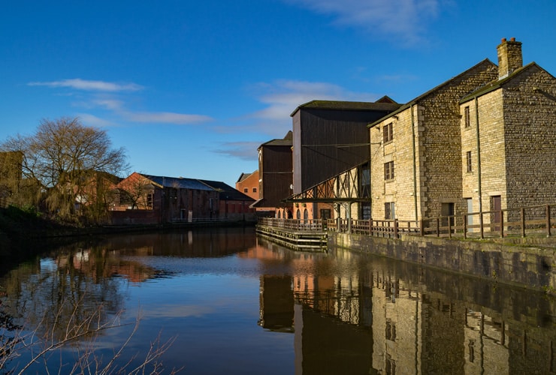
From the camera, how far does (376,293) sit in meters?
14.1

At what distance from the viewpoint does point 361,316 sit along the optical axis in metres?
11.3

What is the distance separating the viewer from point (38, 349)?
355 inches

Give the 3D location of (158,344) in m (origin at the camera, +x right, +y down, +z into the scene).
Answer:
(-2.29, 3.01, 9.10)

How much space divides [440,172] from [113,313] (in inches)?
693

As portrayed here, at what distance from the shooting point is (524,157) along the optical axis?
20594mm

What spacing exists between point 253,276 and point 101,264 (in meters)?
8.54

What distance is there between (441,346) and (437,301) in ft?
12.6

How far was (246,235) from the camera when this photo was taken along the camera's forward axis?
161 ft

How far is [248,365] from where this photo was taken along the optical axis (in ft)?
26.6

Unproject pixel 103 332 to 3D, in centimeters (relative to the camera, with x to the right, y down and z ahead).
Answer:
(-372, 310, 1015)

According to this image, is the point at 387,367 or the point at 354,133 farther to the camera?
the point at 354,133

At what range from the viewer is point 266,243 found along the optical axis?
37.4 meters

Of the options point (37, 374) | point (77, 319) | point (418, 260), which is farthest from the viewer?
point (418, 260)

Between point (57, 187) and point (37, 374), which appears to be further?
point (57, 187)

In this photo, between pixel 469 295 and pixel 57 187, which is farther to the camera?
pixel 57 187

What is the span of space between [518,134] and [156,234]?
3733 cm

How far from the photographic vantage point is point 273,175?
46750 millimetres

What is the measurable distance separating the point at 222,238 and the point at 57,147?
16.1 metres

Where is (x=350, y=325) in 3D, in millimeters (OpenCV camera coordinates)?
(1603, 3064, 10531)

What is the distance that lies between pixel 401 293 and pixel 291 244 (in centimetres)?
2053

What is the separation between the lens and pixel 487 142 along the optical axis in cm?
2164

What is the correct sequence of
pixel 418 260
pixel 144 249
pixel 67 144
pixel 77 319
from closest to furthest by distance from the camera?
1. pixel 77 319
2. pixel 418 260
3. pixel 144 249
4. pixel 67 144
